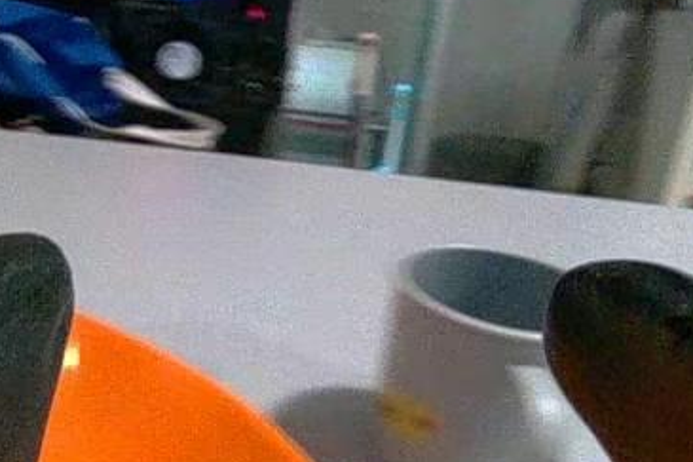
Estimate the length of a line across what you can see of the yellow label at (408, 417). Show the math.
Real span: about 2.4 cm
Endpoints: (384, 394), (429, 438)
Span in the image = sqrt((429 - 384)^2 + (438 - 394)^2) = 63 px
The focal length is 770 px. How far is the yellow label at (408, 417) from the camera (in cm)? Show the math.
Depth = focal length * real span / span in the image = 770 * 2.4 / 63 = 29.3 cm
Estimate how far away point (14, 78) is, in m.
0.845
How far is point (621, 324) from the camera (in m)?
0.085
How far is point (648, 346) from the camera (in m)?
0.080
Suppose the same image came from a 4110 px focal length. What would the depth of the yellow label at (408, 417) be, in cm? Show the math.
Depth = focal length * real span / span in the image = 4110 * 2.4 / 63 = 156.6 cm
